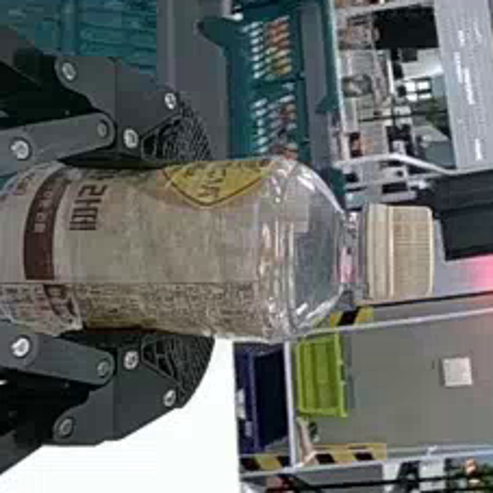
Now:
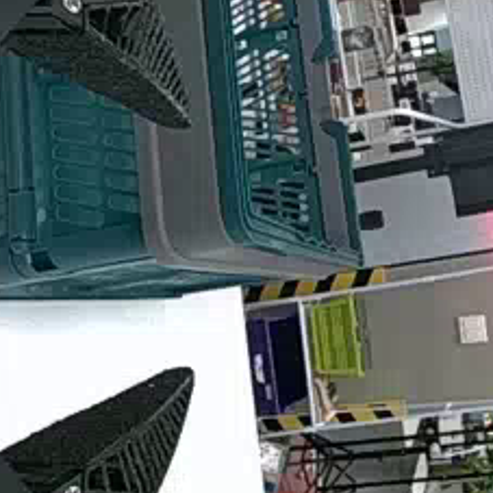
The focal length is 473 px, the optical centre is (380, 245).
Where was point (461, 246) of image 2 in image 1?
[448, 289]
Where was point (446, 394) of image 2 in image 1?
[429, 438]
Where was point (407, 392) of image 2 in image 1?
[389, 434]
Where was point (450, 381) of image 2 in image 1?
[433, 424]
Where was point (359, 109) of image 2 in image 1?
[354, 153]
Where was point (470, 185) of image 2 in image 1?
[459, 230]
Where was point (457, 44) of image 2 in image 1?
[451, 96]
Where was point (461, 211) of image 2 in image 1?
[450, 255]
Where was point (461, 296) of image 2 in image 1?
[447, 338]
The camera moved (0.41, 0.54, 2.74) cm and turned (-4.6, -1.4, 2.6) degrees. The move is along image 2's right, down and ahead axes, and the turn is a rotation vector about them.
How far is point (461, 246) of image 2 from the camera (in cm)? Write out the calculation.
Same point in image 1: (448, 289)
Lens distortion: small
Corrected for the turn = (448, 289) rotated by (4.6, 1.4, -2.6) degrees = (461, 248)
Disparity in y = 248 - 246 = 2 px, too small to triangulate
Depth: about 227.5 cm
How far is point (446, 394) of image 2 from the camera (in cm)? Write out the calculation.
Same point in image 1: (429, 438)
Lens distortion: small
Corrected for the turn = (429, 438) rotated by (4.6, 1.4, -2.6) degrees = (447, 393)
Disparity in x = 447 - 446 = 1 px, too small to triangulate
Depth: about 218.8 cm
